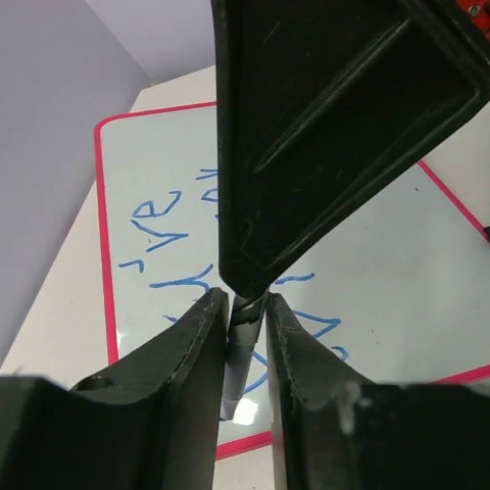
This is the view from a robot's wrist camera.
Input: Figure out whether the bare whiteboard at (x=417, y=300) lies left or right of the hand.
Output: right
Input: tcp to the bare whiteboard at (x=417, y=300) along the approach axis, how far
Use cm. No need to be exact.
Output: 8
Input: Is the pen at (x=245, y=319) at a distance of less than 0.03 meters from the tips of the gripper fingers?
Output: yes
